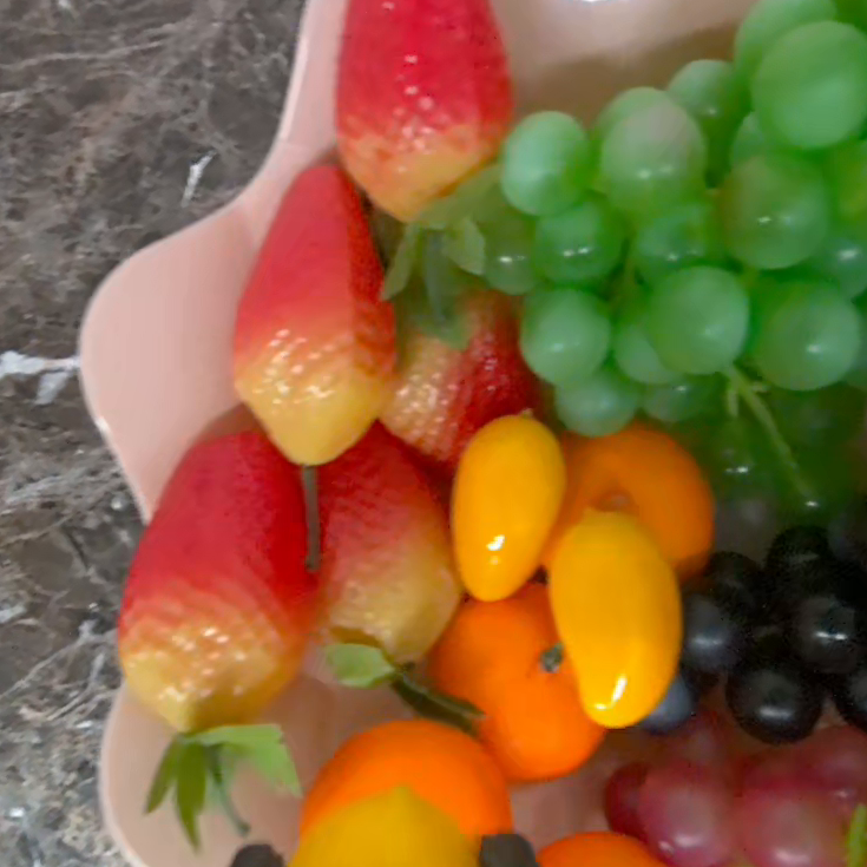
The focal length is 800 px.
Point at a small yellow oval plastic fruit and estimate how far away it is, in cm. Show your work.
Pixel: (506, 504)
Edge pixels: (451, 501), (559, 513)
Apparent size = √((559 − 451)² + (513 − 501)²) = 109 px
True size ≈ 2.3 cm
Depth = focal length × true size / apparent size = 800 × 2.3 / 109 = 16.9 cm
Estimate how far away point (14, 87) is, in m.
0.272
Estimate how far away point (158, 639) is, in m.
0.152
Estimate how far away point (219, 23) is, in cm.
25.6
